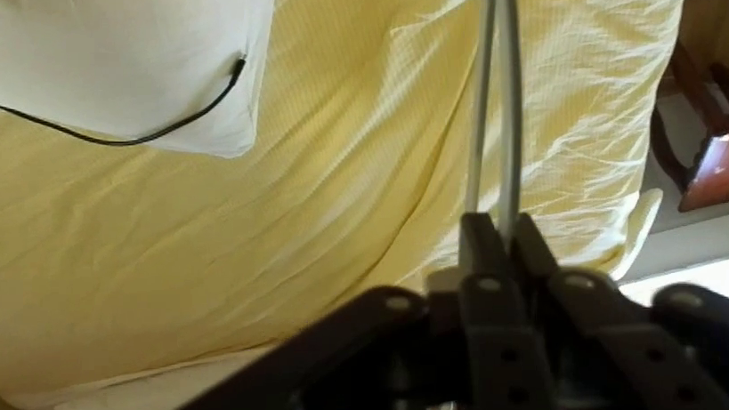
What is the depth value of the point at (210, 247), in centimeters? Approximately 122.7 cm.
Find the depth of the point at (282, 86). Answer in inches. Approximately 34.5 in.
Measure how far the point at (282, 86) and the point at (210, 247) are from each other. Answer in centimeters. Approximately 46.0 cm.
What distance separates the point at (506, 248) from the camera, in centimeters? Approximately 14.8 cm.
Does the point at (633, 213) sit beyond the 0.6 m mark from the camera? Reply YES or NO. YES.
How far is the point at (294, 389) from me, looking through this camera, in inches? Approximately 3.9 in.
